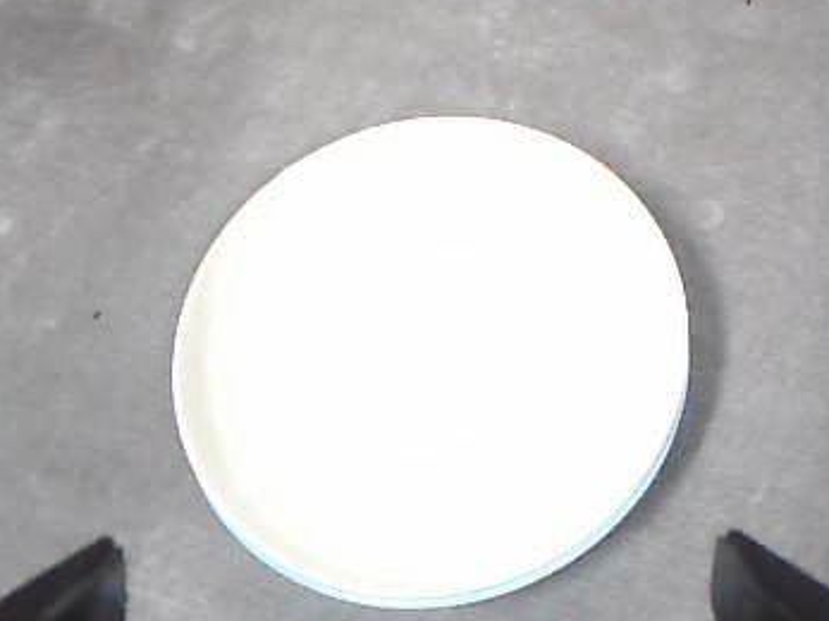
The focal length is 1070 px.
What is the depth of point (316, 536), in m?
0.409
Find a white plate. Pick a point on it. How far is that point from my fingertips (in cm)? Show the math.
Where the fingertips would meet: at (426, 570), depth ~ 12.3 cm
White plate: at (428, 354), depth ~ 44.5 cm
Forward = object depth - fingertip depth = 44.5 - 12.3 = 32.2 cm
Right of the fingertips ~ 0.3 cm
Down from the fingertips ~ -1.2 cm
Total distance = sqrt(forward**2 + right**2 + down**2) = sqrt(32.2**2 + 0.3**2 + (-1.2)**2) = 32.2 cm
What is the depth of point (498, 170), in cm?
47.1
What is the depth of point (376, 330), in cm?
45.4
